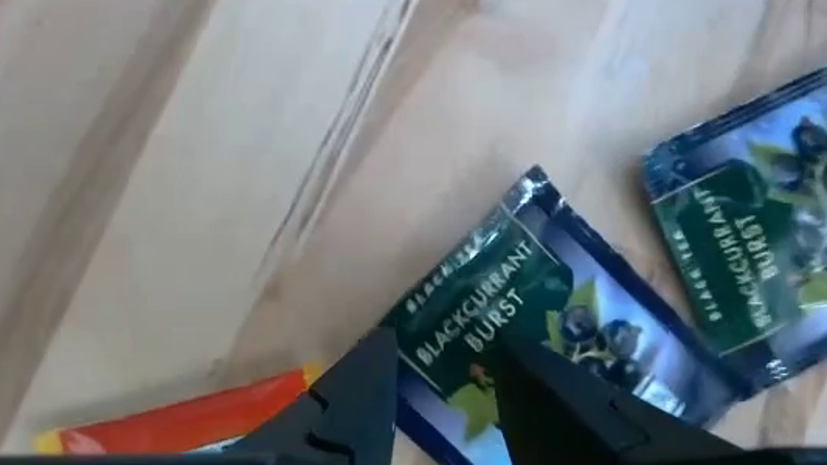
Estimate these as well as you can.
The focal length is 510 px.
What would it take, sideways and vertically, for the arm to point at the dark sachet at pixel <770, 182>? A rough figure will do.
Right by 0.08 m and up by 0.03 m.
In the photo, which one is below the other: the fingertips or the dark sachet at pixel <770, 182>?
The fingertips.
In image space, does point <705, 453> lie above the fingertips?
No.
